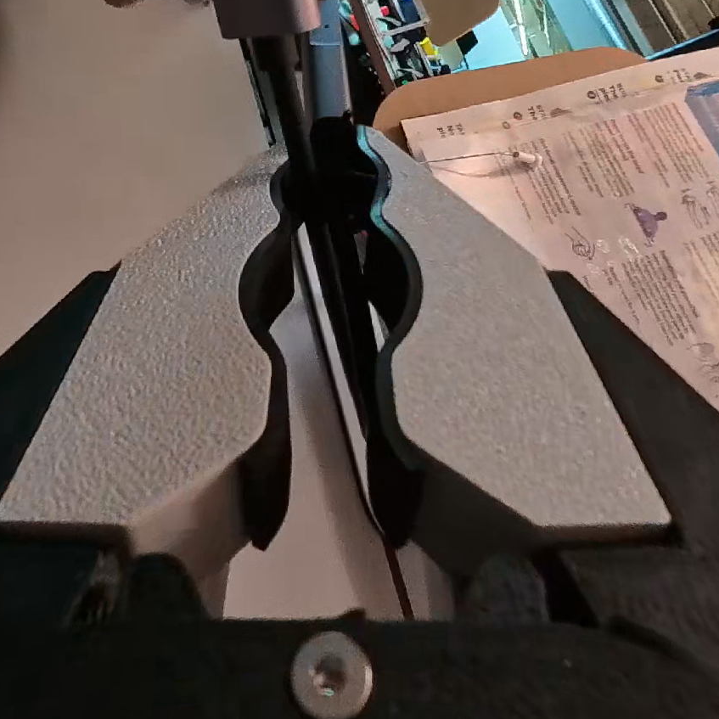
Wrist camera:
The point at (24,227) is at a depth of 0.22 m.
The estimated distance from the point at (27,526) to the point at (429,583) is 0.48 m.
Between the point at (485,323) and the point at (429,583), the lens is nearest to the point at (485,323).
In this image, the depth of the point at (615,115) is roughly 0.46 m.
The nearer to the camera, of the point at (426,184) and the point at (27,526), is the point at (27,526).
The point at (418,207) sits 0.10 m from the camera.
